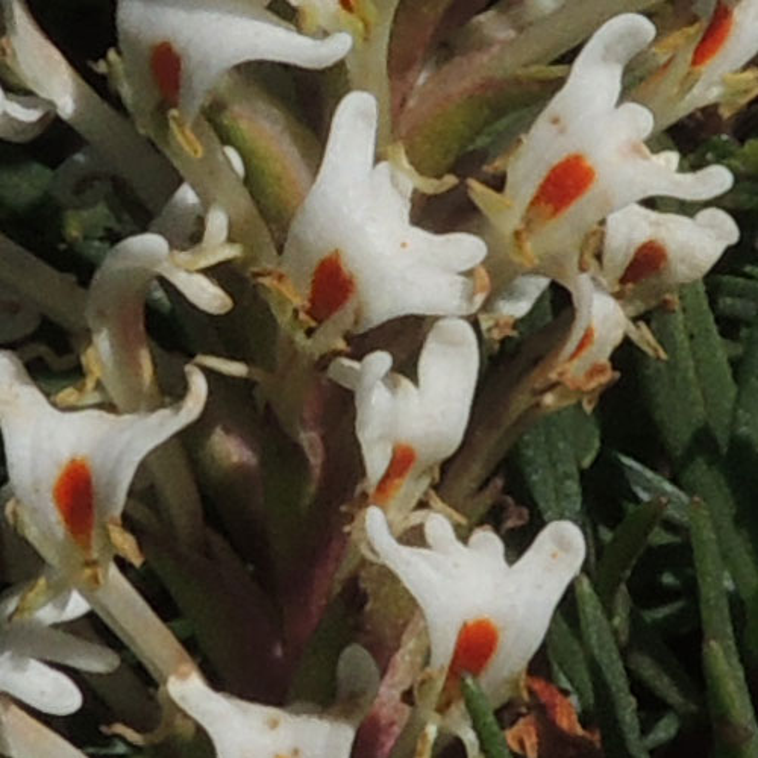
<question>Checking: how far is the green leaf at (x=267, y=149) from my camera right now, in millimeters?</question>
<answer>Estimated at 115 millimeters.</answer>
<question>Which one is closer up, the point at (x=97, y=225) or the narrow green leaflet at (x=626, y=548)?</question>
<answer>It looks like the narrow green leaflet at (x=626, y=548) is nearer.</answer>
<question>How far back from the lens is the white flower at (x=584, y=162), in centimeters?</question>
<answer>That's 11.5 centimeters.</answer>
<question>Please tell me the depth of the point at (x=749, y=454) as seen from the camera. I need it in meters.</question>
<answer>Estimated at 0.126 meters.</answer>
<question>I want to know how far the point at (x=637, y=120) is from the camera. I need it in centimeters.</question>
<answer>The depth is 11.5 centimeters.</answer>
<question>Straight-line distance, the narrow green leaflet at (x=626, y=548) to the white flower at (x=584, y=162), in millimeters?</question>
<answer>It comes to 15 millimeters.</answer>
